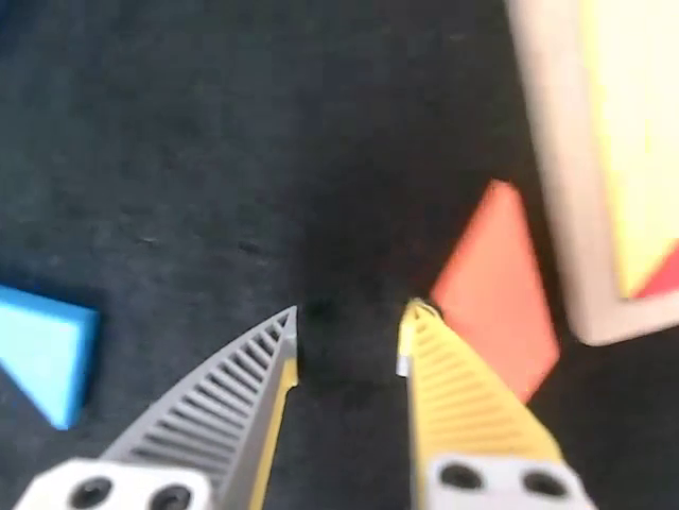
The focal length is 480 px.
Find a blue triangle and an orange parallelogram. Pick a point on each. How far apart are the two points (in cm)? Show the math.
Blue triangle: at (48, 346), depth ≈ 12.1 cm
Orange parallelogram: at (494, 287), depth ≈ 12.4 cm
Gap in the image plane ≈ 11.4 cm
Depth gap = 12.4 − 12.1 = 0.3 cm
Total distance = √(gap in the image plane² + depth gap²) = √(11.4² + 0.3²) = 11.4 cm
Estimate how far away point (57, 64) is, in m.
0.11
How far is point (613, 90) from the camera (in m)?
0.10
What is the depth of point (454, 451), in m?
0.08
